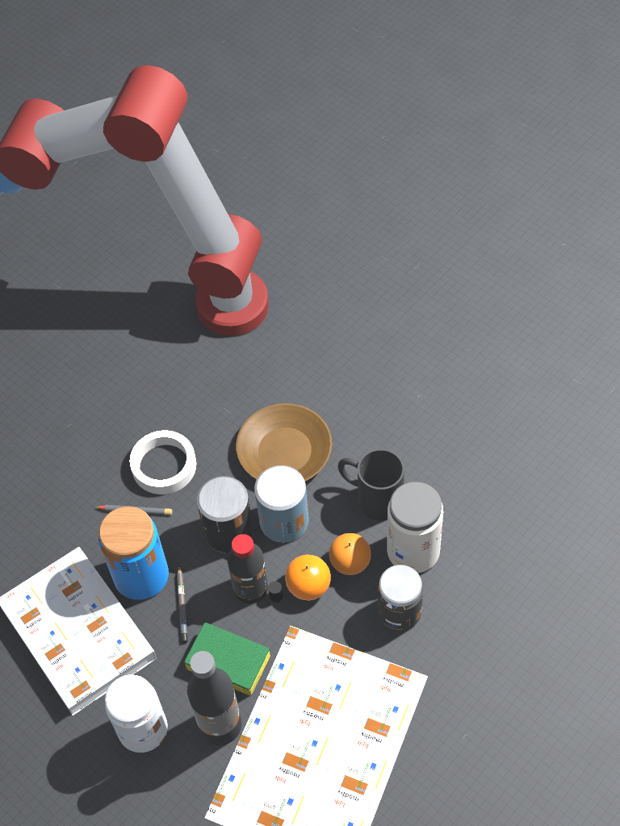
Using depth, how far is the pen at (146, 509) from the jar at (400, 597)?
a. 2.7 feet b. 0.7 feet c. 0.4 feet d. 1.4 feet
d
Estimate how far from the lens point (481, 682) is.
a. 4.2 feet b. 6.3 feet c. 2.9 feet
b
I'd like the distance from the camera to the jar at (400, 597).
a. 3.4 feet b. 6.2 feet c. 11.2 feet
b
please estimate depth for the pen at (146, 509)
a. 4.6 feet b. 3.1 feet c. 6.8 feet d. 2.1 feet
c
